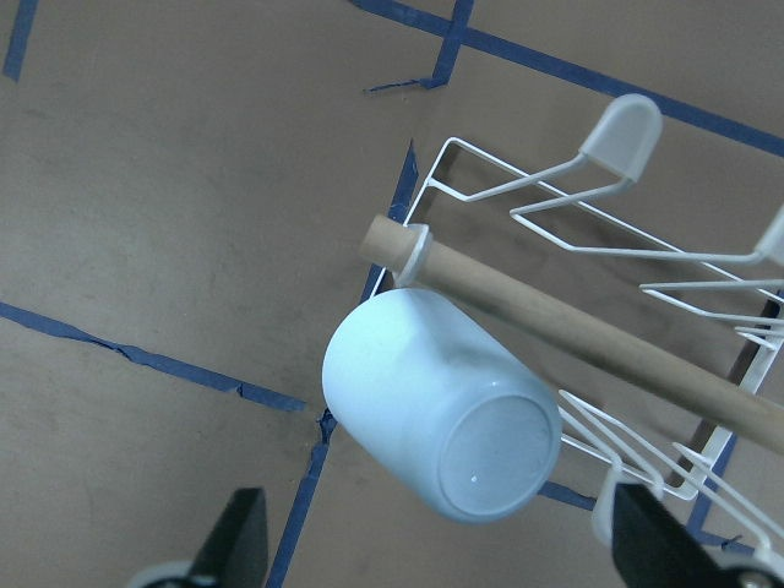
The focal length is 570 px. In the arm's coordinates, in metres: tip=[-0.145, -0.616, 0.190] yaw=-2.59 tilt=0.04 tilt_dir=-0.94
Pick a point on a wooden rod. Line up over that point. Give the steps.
Wooden rod: pixel (588, 337)
Spot straight below the gripper: (431, 466)
Gap right in the picture: about 0.046 m
Gap up in the picture: about 0.044 m
Picture right, in the arm's axes = (cos(yaw), sin(yaw)) = (cos(-2.59), sin(-2.59)) = (-0.852, -0.524)
Picture up, in the arm's axes = (-sin(yaw), cos(yaw)) = (0.524, -0.852)
Move = gap right * picture right + gap up * picture up = 0.046 * (-0.852, -0.524) + 0.044 * (0.524, -0.852) = (-0.016, -0.062) m
Goal = tip + move = (-0.145, -0.616) + (-0.016, -0.062) = (-0.161, -0.678) m
Length of the move = sqrt((-0.016)^2 + (-0.062)^2) = 0.064 m
Lined up to begin with (within 0.02 m)? 0.064 >= 0.02, so no
